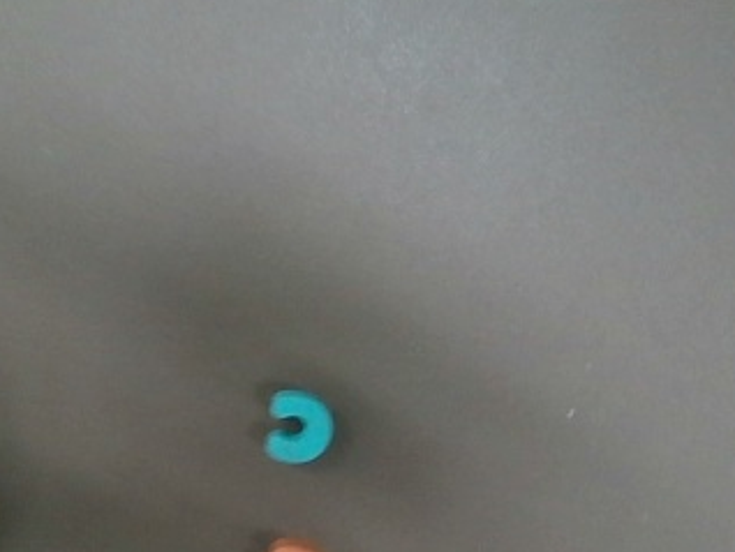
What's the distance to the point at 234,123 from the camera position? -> About 299 mm from the camera.
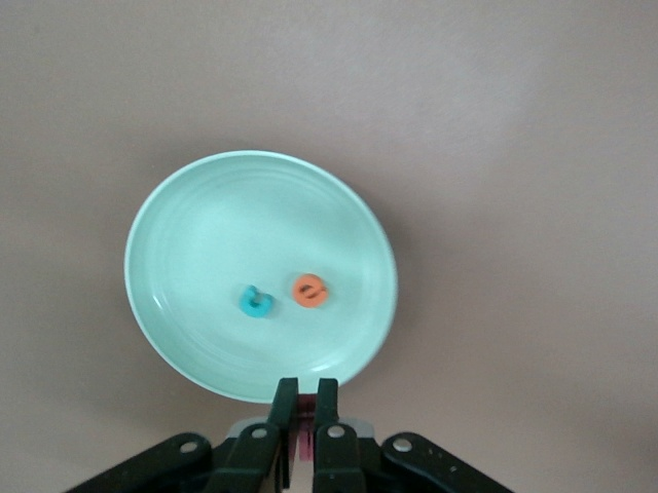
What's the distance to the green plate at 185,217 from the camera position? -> About 293 mm from the camera.
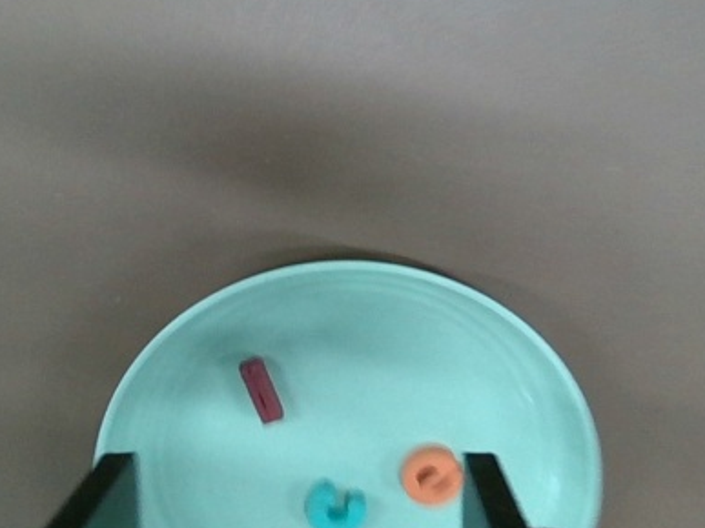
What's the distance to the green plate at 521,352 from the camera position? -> About 275 mm from the camera.
